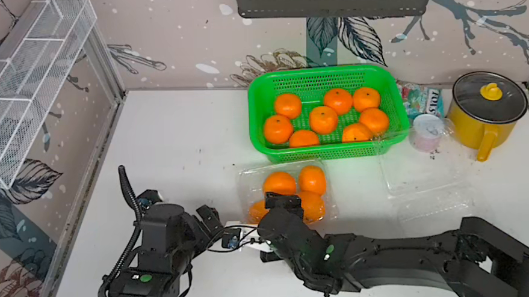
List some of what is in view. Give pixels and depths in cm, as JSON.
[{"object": "yellow pot with lid", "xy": [485, 106], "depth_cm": 102.4}, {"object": "green snack packet", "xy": [421, 98], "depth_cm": 116.0}]
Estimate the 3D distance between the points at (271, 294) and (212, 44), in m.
0.65
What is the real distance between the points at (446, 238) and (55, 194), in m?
0.87
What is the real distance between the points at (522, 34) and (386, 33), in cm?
35.3
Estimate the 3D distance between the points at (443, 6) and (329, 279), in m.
0.75
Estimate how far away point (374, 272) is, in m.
0.59
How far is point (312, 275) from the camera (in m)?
0.67
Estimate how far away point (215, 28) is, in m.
1.13
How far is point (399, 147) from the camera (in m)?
1.07
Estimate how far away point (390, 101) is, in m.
1.10
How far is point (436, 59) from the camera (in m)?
1.21
